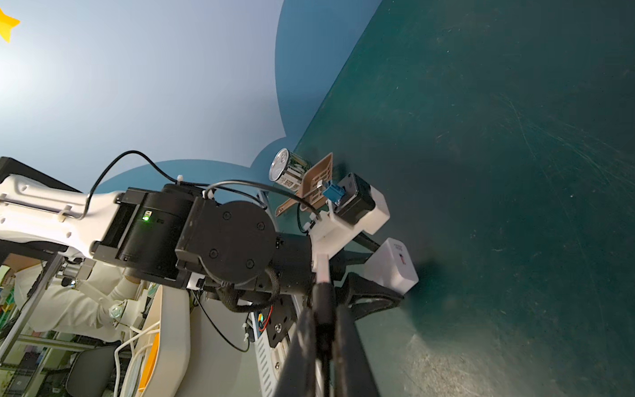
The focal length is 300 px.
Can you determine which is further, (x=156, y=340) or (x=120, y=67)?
(x=156, y=340)

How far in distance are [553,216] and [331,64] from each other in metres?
0.604

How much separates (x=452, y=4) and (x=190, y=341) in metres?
0.893

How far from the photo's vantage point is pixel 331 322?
9.7 centimetres

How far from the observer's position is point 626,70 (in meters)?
0.261

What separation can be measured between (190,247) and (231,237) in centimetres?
2.8

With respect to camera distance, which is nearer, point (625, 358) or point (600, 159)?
point (625, 358)

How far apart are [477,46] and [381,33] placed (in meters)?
0.294

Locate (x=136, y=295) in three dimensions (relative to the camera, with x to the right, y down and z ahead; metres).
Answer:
(-0.832, 0.404, 1.452)

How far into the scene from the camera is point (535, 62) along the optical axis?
0.333 m

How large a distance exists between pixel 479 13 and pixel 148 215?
50.6 cm

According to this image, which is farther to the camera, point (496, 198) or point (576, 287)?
point (496, 198)

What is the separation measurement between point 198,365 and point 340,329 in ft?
2.621

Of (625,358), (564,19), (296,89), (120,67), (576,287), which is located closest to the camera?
(625,358)

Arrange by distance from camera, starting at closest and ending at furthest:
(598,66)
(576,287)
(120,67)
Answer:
(576,287), (598,66), (120,67)

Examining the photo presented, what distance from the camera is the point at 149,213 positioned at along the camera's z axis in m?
0.273

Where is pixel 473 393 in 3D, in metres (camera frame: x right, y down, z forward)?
(0.137, 0.157, 0.286)

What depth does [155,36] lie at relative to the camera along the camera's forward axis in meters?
0.624

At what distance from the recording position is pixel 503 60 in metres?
0.366

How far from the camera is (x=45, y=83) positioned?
602 millimetres

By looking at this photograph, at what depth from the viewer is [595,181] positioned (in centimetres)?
25.8

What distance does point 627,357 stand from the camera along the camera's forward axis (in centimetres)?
21.8

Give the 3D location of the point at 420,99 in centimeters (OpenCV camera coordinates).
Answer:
(16.5, -15.0, 46.6)
